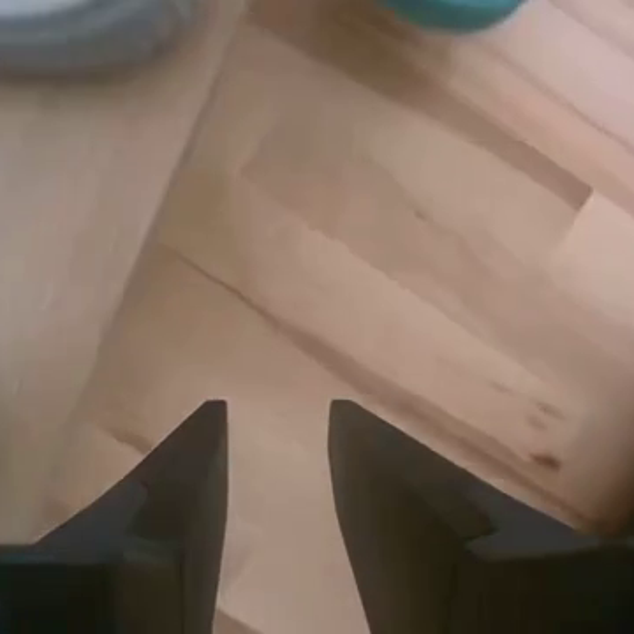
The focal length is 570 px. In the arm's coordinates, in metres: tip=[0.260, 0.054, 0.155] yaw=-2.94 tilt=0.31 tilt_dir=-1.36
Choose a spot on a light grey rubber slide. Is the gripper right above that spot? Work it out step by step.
Light grey rubber slide: at (53, 36)
Spot straight below the gripper: (255, 340)
Offset right in the picture ≈ -0.044 m
Offset up in the picture ≈ 0.072 m
Picture right, in the arm's axes = (cos(yaw), sin(yaw)) = (cos(-2.94), sin(-2.94)) = (-0.980, -0.200)
Picture up, in the arm's axes = (-sin(yaw), cos(yaw)) = (0.200, -0.980)
Move = offset right × picture right + offset up × picture up = -0.044 × (-0.980, -0.200) + 0.072 × (0.200, -0.980) = (0.058, -0.062) m
Goal = tip + move = (0.260, 0.054) + (0.058, -0.062) = (0.318, -0.008) m
Distance to move = √(0.058² + (-0.062)²) = 0.085 m
Lined up (within 0.02 m)? 0.085 ≥ 0.02, so no
